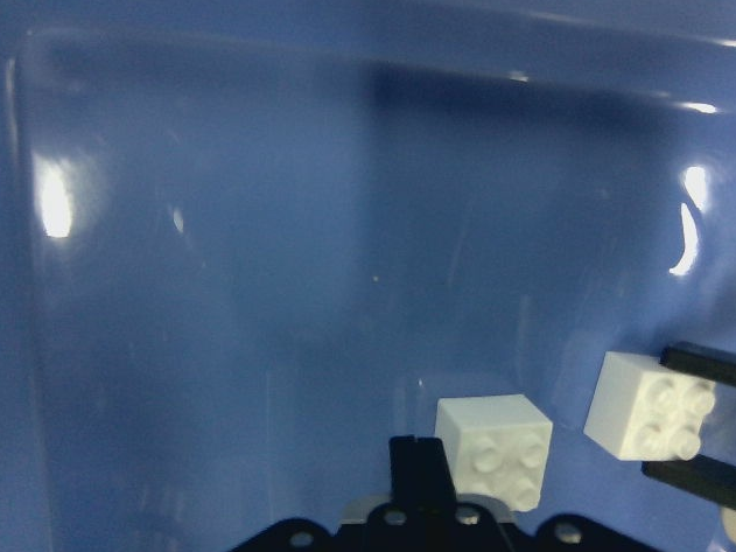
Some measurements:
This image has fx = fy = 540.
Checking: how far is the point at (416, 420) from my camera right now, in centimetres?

I'd estimate 18.1 centimetres.

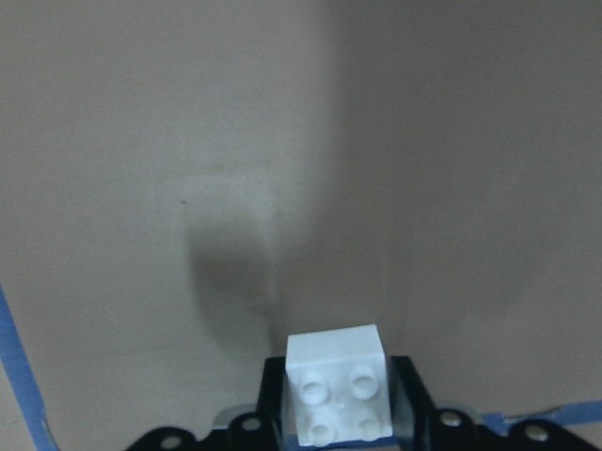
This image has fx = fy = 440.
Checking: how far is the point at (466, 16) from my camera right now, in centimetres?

I'd estimate 12.9 centimetres.

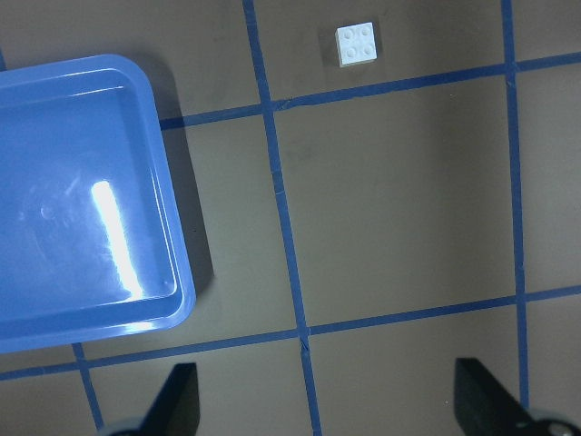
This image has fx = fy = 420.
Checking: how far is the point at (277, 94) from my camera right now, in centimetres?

I'd estimate 40.8 centimetres.

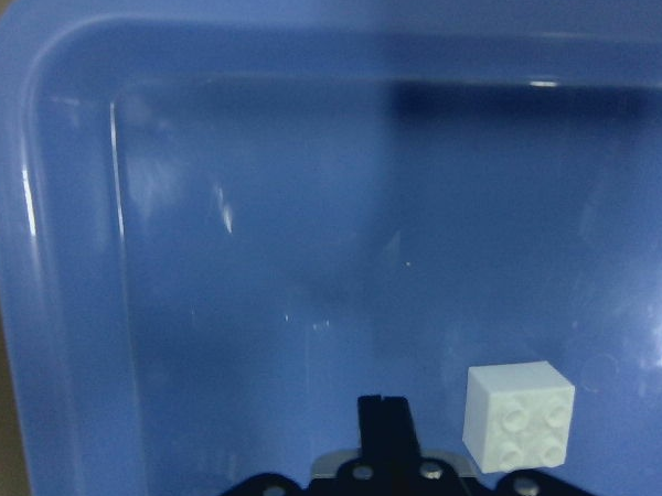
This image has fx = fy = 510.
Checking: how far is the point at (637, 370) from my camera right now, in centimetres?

I'd estimate 20.4 centimetres.

